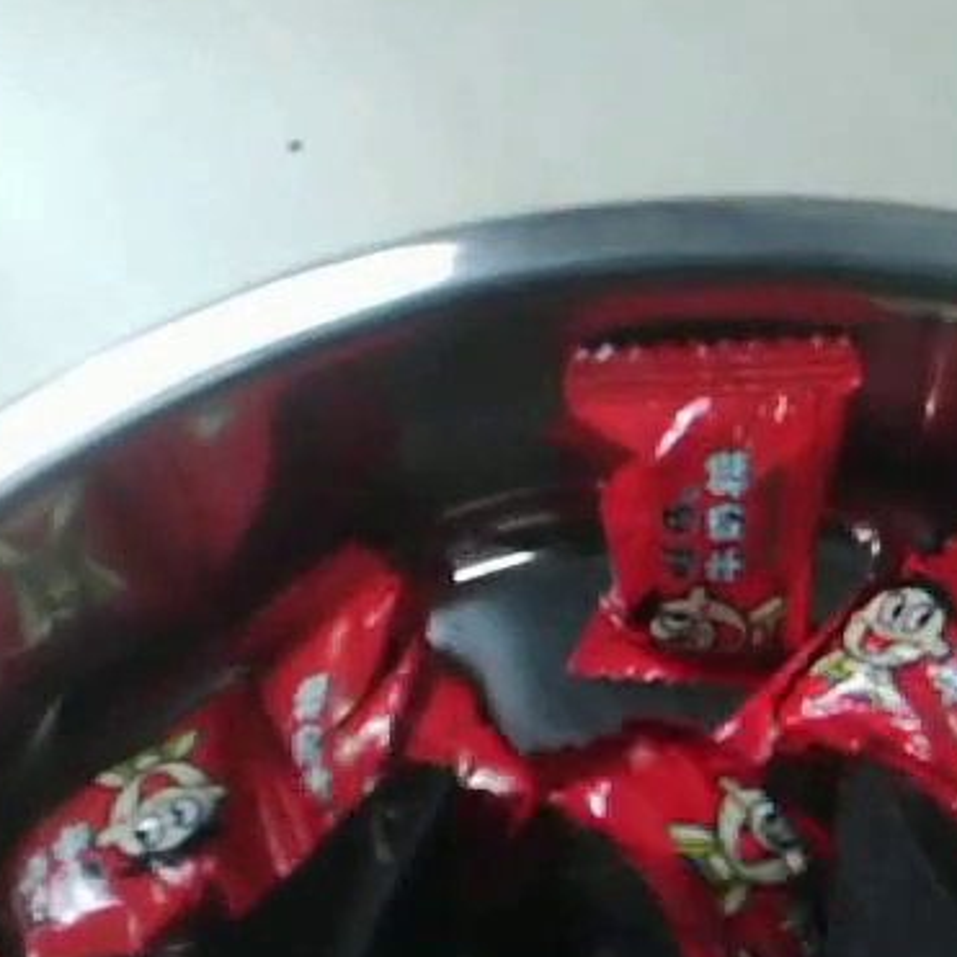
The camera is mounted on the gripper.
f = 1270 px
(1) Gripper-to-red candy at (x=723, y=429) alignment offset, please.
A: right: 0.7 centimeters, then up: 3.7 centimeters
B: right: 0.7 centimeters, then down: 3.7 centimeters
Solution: A: right: 0.7 centimeters, then up: 3.7 centimeters
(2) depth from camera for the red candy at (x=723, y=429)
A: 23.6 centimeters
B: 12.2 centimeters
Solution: B: 12.2 centimeters
